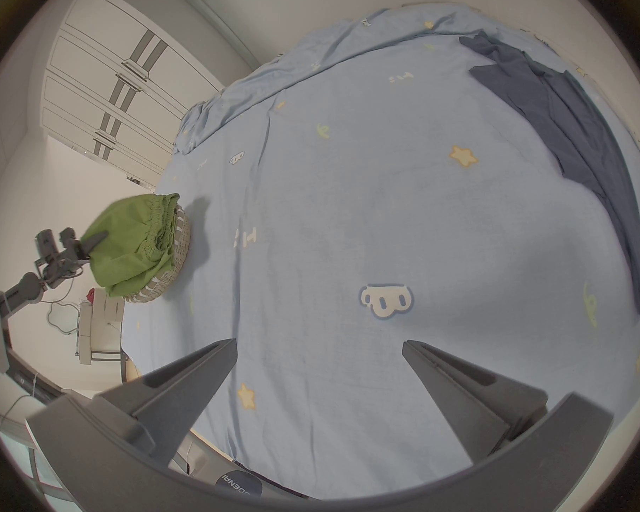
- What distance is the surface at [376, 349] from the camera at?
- ~163 mm
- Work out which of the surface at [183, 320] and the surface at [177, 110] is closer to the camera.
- The surface at [183, 320]
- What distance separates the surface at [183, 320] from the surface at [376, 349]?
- ~372 mm
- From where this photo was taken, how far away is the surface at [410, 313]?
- ~160 mm
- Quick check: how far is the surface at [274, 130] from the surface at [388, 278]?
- ~391 mm
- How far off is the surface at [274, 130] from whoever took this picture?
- ~354 mm
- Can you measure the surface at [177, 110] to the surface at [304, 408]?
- ~1664 mm
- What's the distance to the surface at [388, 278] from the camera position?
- ~178 mm
